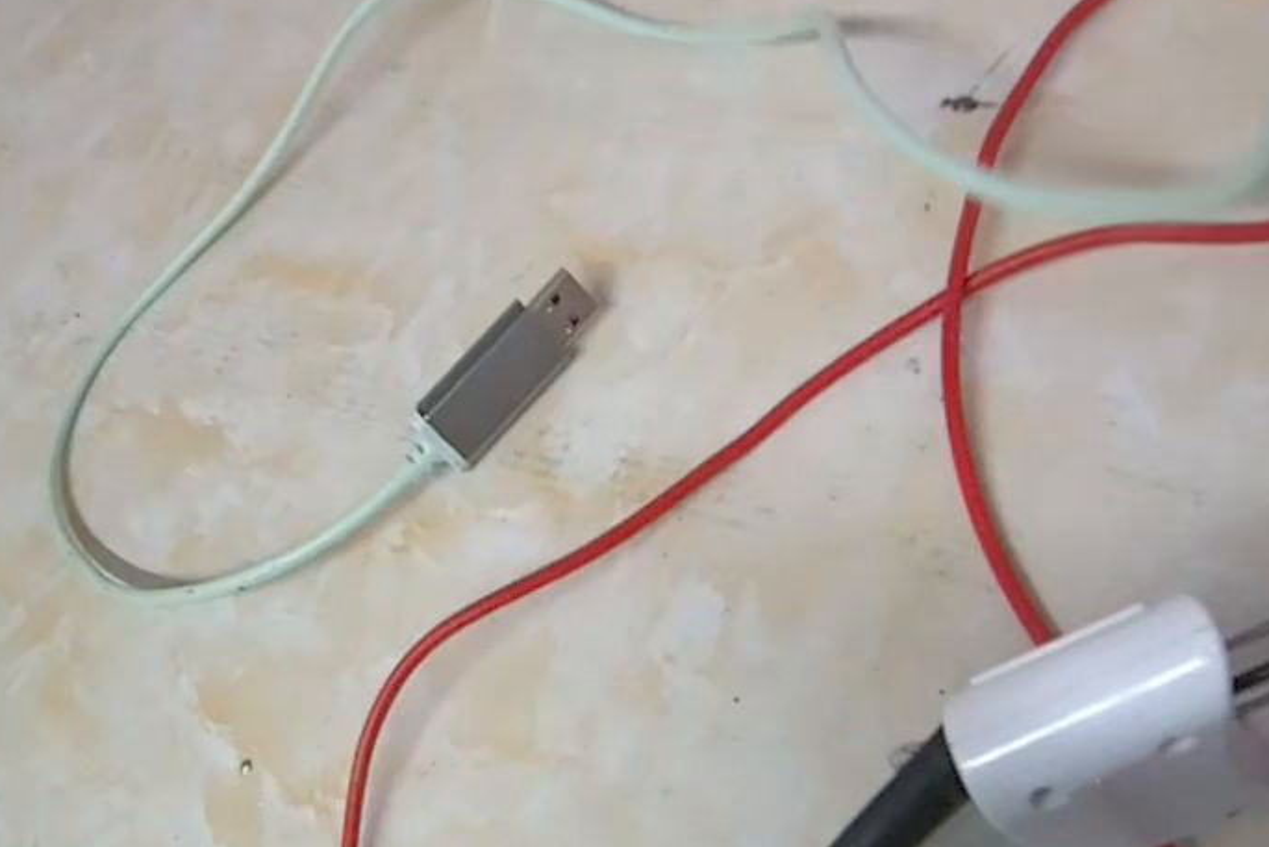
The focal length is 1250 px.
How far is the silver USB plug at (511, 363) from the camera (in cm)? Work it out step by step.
True span ≈ 4.7 cm
Edges: (438, 441), (586, 285)
Span in the image = √((586 - 438)² + (441 - 285)²) = 215 px
Distance from the camera = focal length × true span / span in the image = 1250 × 4.7 / 215 = 27.3 cm
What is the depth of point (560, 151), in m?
0.316
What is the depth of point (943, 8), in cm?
27.5
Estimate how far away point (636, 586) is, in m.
0.252
